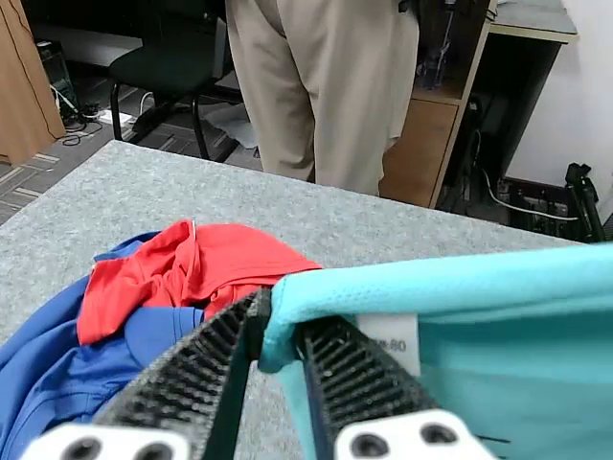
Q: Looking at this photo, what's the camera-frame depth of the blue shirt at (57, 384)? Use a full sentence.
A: The z-distance from the camera to the blue shirt at (57, 384) is 39.1 centimetres.
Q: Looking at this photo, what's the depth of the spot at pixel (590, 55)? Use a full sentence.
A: The z-distance from the camera to the spot at pixel (590, 55) is 115.3 centimetres.
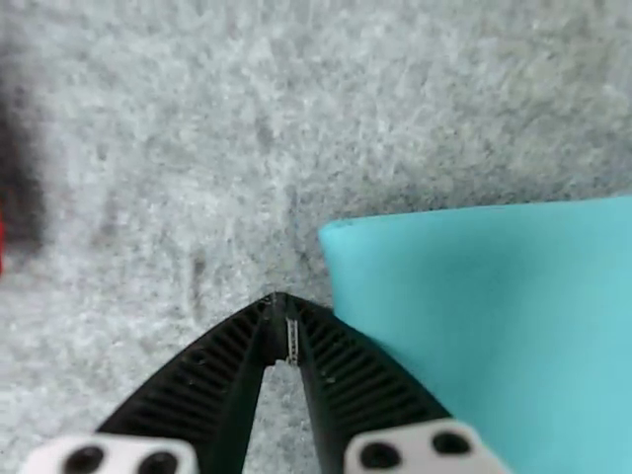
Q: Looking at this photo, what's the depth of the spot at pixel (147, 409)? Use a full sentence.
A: The z-distance from the camera to the spot at pixel (147, 409) is 8.3 centimetres.
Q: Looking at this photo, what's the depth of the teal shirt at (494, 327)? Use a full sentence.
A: The z-distance from the camera to the teal shirt at (494, 327) is 12.2 centimetres.
